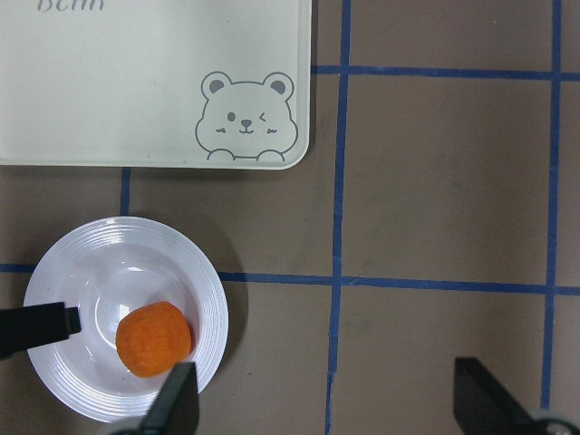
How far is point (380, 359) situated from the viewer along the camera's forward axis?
47.4cm

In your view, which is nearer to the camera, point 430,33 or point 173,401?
point 173,401

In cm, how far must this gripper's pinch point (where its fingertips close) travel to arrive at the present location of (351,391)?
34.8

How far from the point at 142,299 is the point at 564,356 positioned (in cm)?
47.6

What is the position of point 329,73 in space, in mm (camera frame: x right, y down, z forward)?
(42, -163, 478)

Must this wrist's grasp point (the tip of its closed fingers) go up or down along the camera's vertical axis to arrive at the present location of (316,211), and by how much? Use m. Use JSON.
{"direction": "up", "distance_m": 0.064}

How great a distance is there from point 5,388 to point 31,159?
26.9cm

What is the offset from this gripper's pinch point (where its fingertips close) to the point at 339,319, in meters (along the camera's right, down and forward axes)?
(0.042, 0.057, 0.316)

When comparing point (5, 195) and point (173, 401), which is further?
point (5, 195)

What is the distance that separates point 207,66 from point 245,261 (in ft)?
0.741

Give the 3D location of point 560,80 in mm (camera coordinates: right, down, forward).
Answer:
(301, -154, 470)

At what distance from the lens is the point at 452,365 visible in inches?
18.56

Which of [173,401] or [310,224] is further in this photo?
[310,224]

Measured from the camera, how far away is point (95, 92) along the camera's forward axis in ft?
1.584

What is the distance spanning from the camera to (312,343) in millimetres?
477

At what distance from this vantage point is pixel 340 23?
18.82 inches

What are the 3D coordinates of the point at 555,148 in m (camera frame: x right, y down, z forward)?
(0.294, -0.078, 0.470)

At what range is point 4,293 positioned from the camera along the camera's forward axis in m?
0.487

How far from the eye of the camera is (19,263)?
487 millimetres

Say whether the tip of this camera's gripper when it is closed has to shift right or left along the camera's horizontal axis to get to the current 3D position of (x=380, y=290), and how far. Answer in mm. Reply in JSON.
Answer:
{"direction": "right", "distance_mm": 88}

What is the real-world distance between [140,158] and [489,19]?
1.393ft

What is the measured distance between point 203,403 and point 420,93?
1.407 feet

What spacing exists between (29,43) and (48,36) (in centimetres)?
2.4

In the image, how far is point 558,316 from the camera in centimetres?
46.8

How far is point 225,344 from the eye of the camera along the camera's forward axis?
0.454m
